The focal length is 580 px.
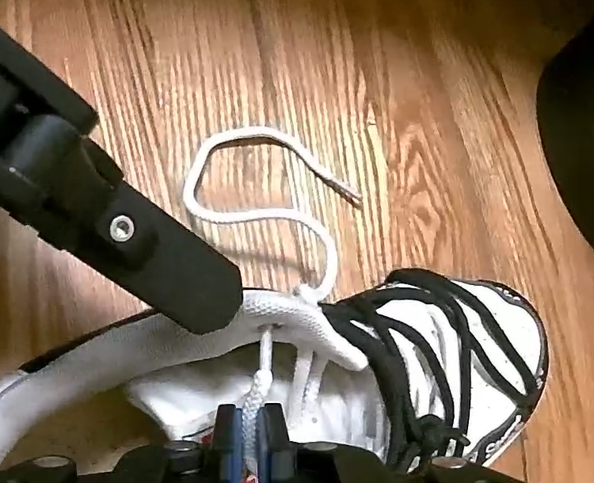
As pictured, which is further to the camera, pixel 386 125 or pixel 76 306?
pixel 386 125

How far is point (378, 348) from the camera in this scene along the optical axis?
18.2 cm

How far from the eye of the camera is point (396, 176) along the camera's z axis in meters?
0.32

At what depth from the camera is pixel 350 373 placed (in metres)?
0.18

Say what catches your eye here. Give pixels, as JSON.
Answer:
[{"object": "white lace", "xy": [261, 380]}]

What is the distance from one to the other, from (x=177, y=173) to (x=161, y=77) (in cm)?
5.2

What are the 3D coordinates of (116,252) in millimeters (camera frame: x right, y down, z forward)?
(-36, 2, 113)

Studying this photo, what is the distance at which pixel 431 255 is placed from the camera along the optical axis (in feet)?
1.02

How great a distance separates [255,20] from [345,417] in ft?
0.73

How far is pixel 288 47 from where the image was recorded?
1.026 ft

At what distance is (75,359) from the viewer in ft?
0.48

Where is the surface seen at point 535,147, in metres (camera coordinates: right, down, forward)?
(0.163, -0.065, 0.377)

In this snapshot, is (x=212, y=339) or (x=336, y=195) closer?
(x=212, y=339)

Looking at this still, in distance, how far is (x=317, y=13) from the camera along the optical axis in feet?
1.08

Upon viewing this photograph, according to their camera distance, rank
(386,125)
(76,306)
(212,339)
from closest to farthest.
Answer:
(212,339) → (76,306) → (386,125)

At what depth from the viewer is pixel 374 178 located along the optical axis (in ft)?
1.02

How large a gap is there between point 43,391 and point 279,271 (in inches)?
5.84

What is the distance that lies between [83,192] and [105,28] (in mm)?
210
